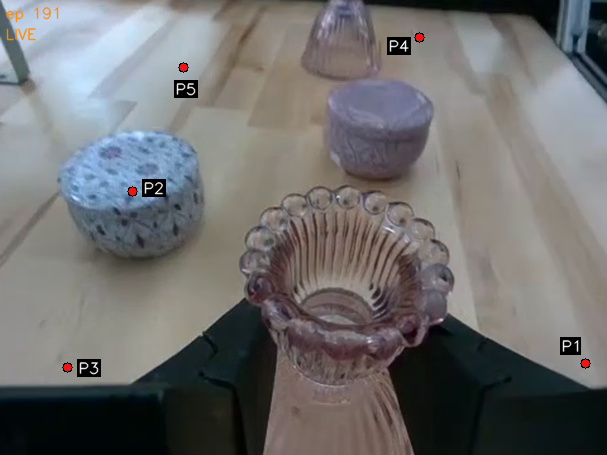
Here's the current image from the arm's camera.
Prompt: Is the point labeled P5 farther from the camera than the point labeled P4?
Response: no

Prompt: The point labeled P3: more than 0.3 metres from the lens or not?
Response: no

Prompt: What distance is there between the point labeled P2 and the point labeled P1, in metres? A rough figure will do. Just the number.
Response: 0.22

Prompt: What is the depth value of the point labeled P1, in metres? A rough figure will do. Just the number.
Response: 0.19

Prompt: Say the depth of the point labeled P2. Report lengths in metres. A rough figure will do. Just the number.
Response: 0.18

